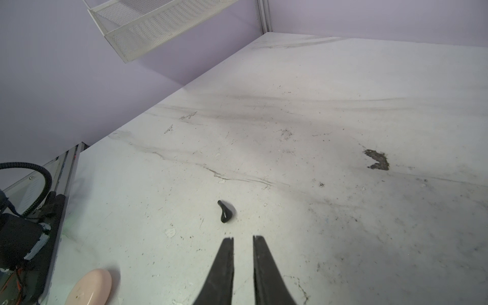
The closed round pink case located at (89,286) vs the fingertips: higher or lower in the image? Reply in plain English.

In the image, the closed round pink case located at (89,286) appears lower than the fingertips.

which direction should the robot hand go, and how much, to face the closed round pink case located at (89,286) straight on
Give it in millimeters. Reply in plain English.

Aiming the tool tip at the closed round pink case located at (89,286) without moving forward requires 177 mm left and 135 mm down.

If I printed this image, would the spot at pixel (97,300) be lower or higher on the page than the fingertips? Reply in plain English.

The spot at pixel (97,300) is lower in the image.

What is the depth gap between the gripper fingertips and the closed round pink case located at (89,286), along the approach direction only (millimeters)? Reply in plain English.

Moving straight along its axis, the tool tip reaches the level of the closed round pink case located at (89,286) after 47 mm.

